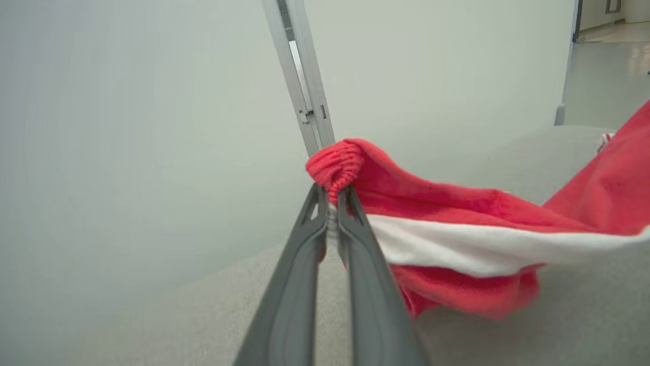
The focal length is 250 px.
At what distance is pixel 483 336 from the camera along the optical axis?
0.21 m

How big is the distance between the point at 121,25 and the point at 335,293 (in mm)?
598

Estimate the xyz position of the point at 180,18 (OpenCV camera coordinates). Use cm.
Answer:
(-28.2, -30.6, 47.3)

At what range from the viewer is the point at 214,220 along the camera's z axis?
0.64 m

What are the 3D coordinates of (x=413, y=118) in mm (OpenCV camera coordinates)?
(258, -164, 720)

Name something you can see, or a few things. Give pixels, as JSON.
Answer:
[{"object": "gathered elastic", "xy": [337, 165]}]

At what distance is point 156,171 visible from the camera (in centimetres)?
55.1

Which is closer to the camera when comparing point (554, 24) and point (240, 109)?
point (240, 109)

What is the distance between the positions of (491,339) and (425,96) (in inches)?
25.20

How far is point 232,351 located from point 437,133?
0.75 m

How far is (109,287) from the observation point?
601 mm

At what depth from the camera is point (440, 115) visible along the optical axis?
29.43 inches

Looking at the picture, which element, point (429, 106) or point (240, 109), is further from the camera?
point (429, 106)

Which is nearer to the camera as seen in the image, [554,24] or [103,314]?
[103,314]

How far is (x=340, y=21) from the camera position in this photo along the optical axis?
567 mm

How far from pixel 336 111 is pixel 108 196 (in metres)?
0.56

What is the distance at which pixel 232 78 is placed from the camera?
1.772 feet

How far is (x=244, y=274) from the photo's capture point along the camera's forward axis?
352mm
